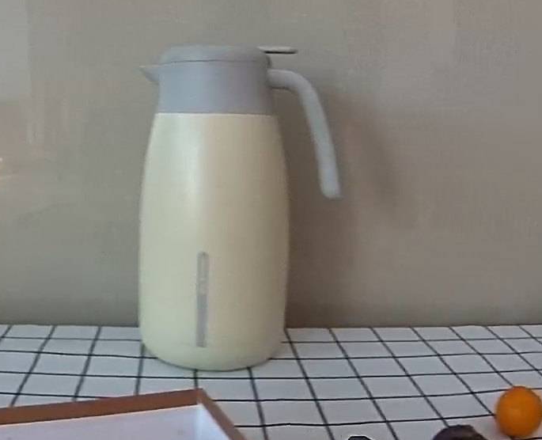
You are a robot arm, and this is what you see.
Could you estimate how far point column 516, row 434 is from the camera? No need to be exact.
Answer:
40 cm.
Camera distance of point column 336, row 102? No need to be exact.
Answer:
62 cm.
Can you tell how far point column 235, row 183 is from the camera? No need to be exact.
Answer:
48 cm.
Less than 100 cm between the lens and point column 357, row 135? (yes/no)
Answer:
Yes.
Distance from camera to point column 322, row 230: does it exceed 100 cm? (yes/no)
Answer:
No.
